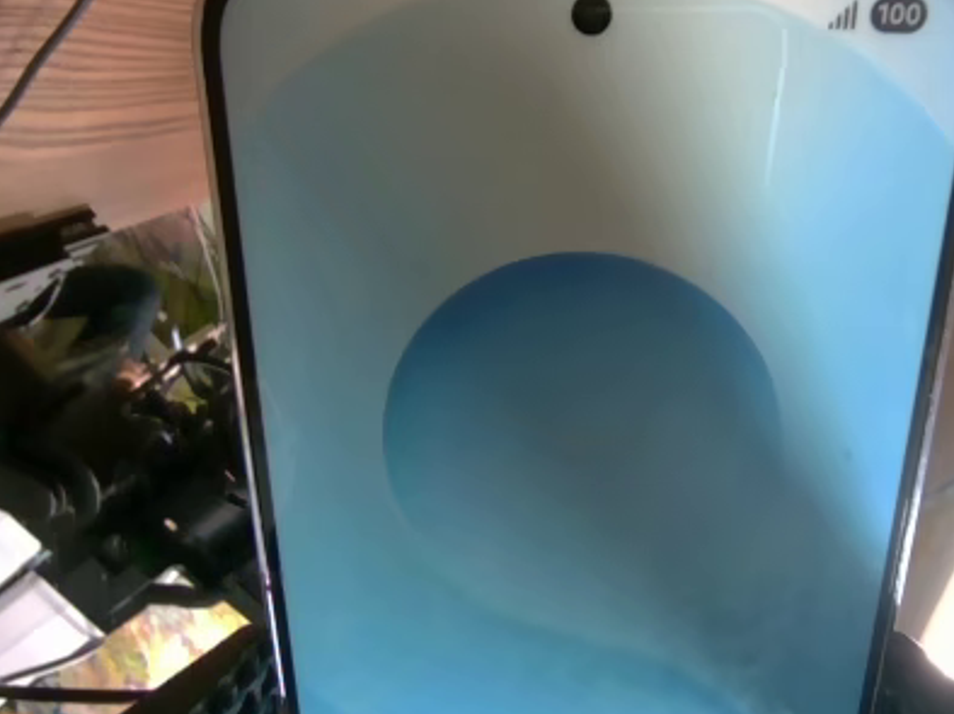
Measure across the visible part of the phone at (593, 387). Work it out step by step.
True size: about 6.9 cm
Opposite edges: (240, 387), (933, 387)
Size in the image = 933 - 240 = 693 px
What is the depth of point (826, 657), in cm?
8.8
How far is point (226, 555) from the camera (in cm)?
43.6
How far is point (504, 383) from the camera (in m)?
0.078
